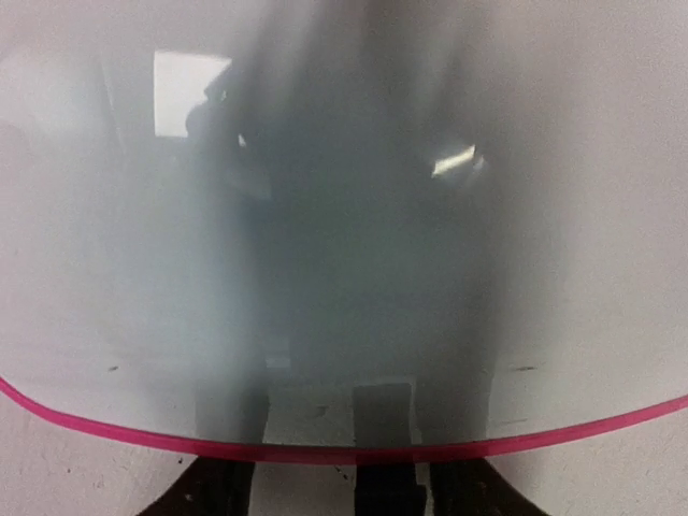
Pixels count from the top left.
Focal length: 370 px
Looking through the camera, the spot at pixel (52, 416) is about 0.101 m away.
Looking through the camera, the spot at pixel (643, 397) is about 0.099 m away.
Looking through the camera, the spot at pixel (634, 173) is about 0.136 m away.
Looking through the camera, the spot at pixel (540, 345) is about 0.108 m away.
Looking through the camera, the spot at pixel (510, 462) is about 0.095 m away.
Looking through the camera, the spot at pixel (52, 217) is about 0.133 m away.
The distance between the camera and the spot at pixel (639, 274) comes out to 0.117 m.
